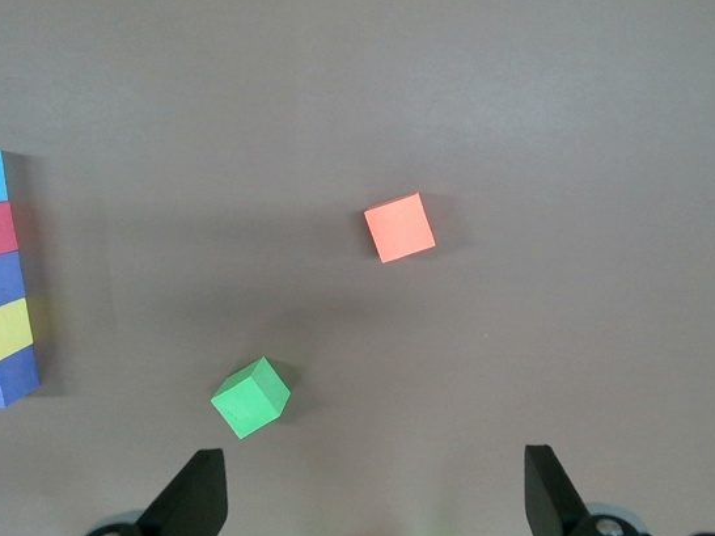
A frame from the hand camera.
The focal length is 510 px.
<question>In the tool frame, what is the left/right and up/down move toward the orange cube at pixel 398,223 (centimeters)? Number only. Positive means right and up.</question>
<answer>0.4, 6.6</answer>
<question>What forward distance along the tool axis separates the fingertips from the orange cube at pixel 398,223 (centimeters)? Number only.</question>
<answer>39.8</answer>
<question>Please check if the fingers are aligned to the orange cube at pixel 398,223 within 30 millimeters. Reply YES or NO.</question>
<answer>NO</answer>
